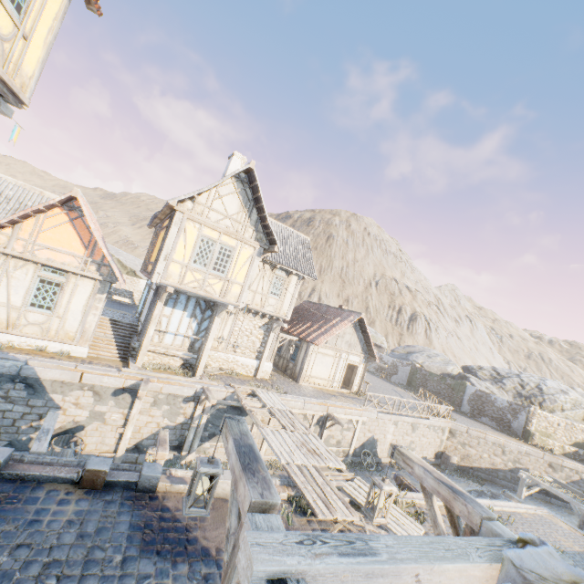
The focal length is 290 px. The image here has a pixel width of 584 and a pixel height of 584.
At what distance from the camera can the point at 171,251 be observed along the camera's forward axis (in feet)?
39.0

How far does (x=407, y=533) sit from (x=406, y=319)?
6493 cm

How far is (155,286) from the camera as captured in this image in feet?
47.9

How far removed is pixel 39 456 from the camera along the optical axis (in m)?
5.98

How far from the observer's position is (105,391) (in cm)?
1125

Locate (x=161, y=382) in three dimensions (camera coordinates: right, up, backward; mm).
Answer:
(-5448, -3804, -12234)

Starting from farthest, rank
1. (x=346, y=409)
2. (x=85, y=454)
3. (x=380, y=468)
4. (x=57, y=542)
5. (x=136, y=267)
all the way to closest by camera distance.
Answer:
(x=136, y=267) > (x=380, y=468) > (x=346, y=409) > (x=85, y=454) > (x=57, y=542)

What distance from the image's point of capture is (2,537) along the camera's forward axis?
430cm

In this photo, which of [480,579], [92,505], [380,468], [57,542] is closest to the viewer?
[480,579]

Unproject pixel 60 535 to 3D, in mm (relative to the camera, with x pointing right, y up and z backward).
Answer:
(-3655, -3842, -4613)

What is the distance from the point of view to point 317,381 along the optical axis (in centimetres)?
2092

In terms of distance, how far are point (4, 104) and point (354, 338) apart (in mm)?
20695

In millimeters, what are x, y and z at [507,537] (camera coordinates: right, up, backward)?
(2211, -2511, -2992)

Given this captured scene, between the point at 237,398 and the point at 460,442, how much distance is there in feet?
65.6

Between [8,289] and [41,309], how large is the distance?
1229 millimetres

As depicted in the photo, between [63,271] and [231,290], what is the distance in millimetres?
6686

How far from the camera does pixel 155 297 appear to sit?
541 inches

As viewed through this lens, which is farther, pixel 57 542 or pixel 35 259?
pixel 35 259

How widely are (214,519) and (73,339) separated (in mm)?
10151

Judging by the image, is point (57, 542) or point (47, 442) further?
point (47, 442)

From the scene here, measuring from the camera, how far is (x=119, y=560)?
4520mm

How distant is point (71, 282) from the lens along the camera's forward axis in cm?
1196

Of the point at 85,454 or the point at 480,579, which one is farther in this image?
the point at 85,454
